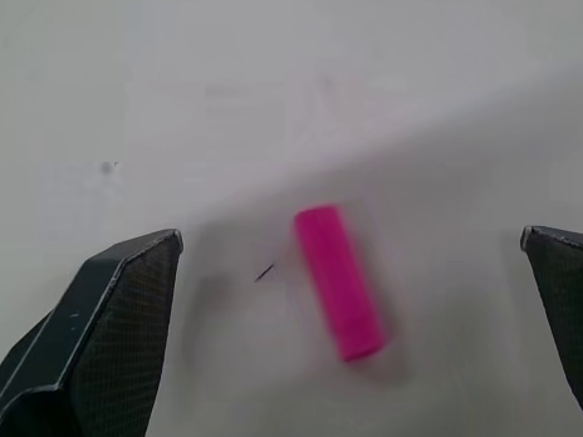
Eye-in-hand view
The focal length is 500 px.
(1) I want the one farther from the camera, the surface at 221,376 or the surface at 419,133. Answer in a sentence.
Solution: The surface at 419,133 lies farther out.
(2) How far away does the pink cap near 338,284 sit from the point where this was shot? Tell me briefly.
Solution: 4.3 inches, roughly.
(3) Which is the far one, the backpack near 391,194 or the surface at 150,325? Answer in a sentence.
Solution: This image doesn't seem to have a backpack in it.
(4) Now determine: the surface at 341,152 or the surface at 248,372, which is farther from the camera? Tell me briefly.
Solution: Looks like the surface at 341,152.
